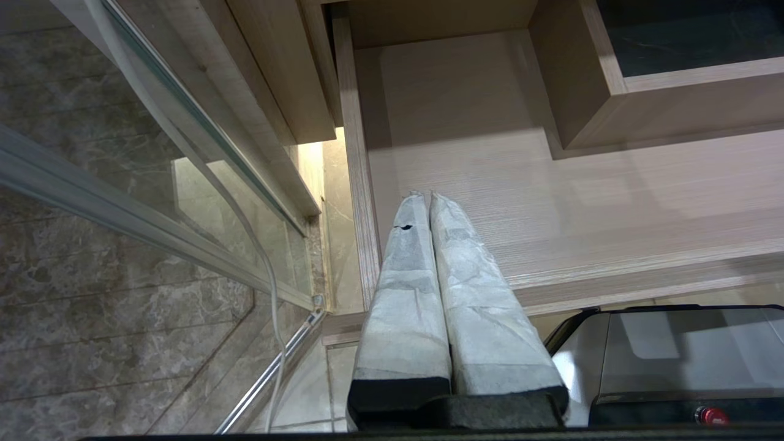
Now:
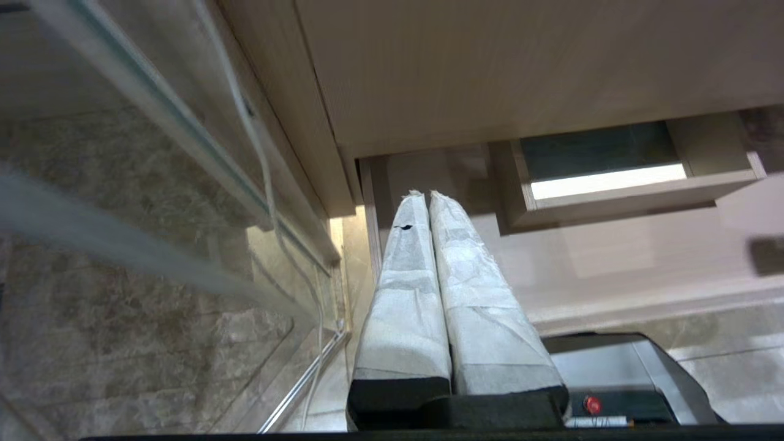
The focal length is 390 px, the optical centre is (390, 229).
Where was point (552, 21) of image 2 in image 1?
out of view
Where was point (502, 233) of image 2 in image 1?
[555, 155]
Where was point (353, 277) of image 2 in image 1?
[338, 239]
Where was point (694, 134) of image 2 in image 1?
out of view
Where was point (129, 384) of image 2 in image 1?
[24, 386]
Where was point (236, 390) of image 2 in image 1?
[172, 393]
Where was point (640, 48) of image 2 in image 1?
out of view
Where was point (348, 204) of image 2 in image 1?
[320, 116]
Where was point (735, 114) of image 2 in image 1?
out of view
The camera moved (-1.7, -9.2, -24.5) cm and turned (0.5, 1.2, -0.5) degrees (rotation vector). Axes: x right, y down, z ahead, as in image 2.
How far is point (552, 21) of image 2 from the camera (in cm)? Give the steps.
In image 1: out of view, so can't triangulate
Estimated depth ≈ 34.9 cm
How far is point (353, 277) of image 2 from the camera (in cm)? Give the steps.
In image 1: (338, 239)
Lens distortion: small
Corrected for the turn = (338, 239) rotated by (-0.5, -1.2, 0.5) degrees = (330, 242)
Shift in y = 242 - 277 = -35 px
Pixels from centre = 242 - 229 = 13 px
Depth = (focal length × move down - pixels from centre × move ahead) / shift = (390 × (-9.2) - 13 × (-24.5)) / (-35) = (-3588 - (-318.5)) / (-35) = -3269.5 / (-35) = 93.4 cm
